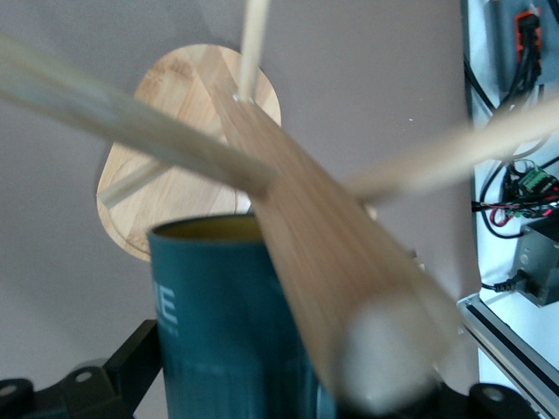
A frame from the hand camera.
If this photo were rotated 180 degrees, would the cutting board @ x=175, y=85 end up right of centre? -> yes
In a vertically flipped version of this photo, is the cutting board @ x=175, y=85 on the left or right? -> left
